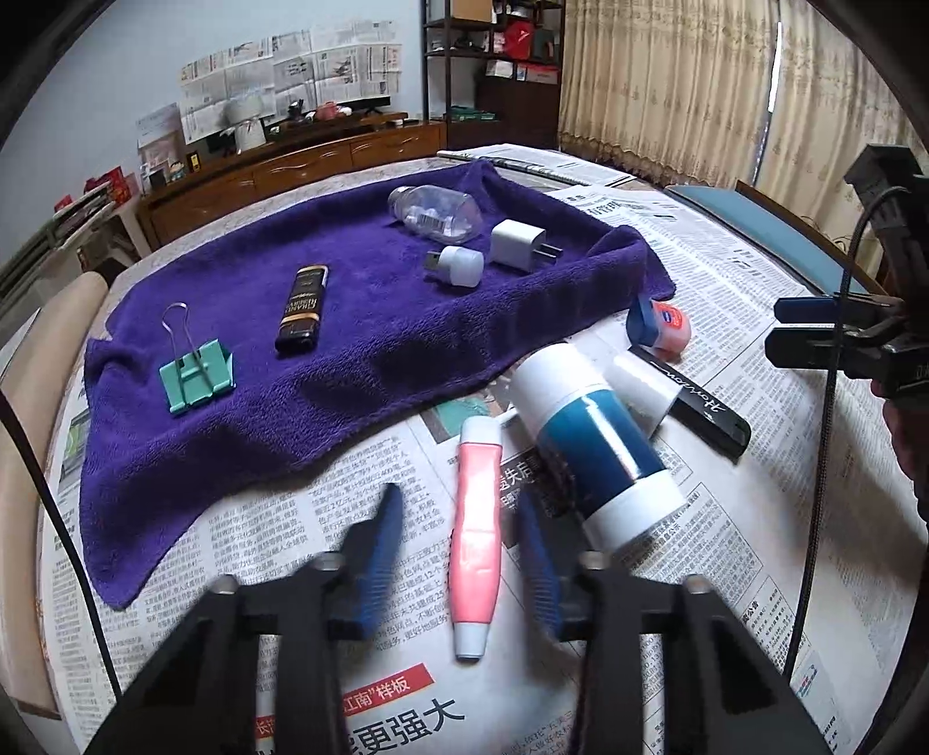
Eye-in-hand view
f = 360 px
Measured against the pink tube, does the black lighter sit left or right in the frame?
Answer: left
If the robot picked up the pink tube and set it down at the white plug, would the object move farther from the camera or closer to the camera?
Answer: farther
Please state how far the small white cap-like adapter at (459, 265) has to travel left/right, up/down and forward/back, in directions relative to the camera, to get to the white plug at (517, 244). In metres, please. Count right and down and forward as positive.
Answer: [0.037, -0.021, 0.014]
Moving the pink tube horizontally to reach the green binder clip: right or left?
Answer: left
Moving the blue-and-white bottle so it sits at the green binder clip: farther from the camera, or closer to the camera?
Answer: farther
Taking the blue-and-white bottle as the fixed target, in which direction, right or left, must the green binder clip travel within the frame?
Answer: right
Does the pink tube come in narrower than 0.03 metres?
Answer: yes
To get the white plug to the green binder clip, which way does it have to go in the frame: down or up?
Answer: down
